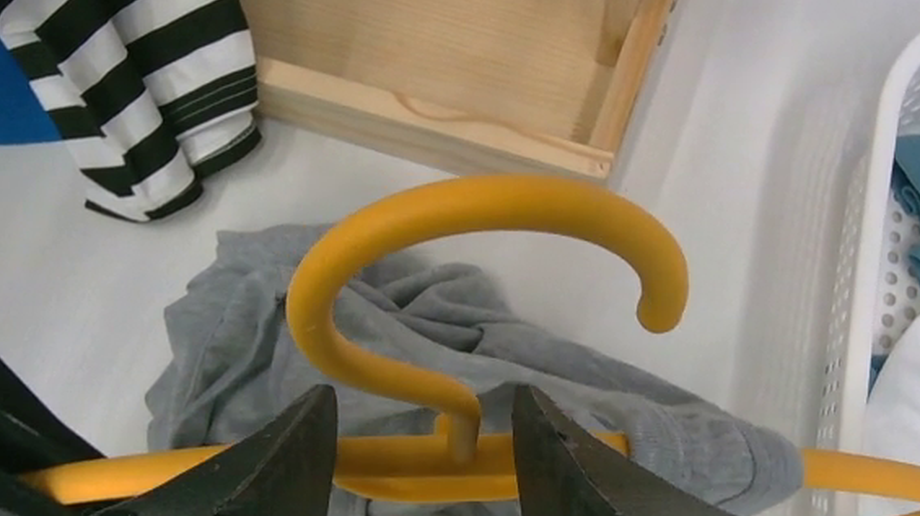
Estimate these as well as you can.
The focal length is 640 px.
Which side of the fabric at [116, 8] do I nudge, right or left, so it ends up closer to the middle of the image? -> left
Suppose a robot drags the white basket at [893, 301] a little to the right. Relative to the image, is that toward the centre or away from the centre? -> away from the centre
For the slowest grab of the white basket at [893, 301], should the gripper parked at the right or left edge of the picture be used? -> left
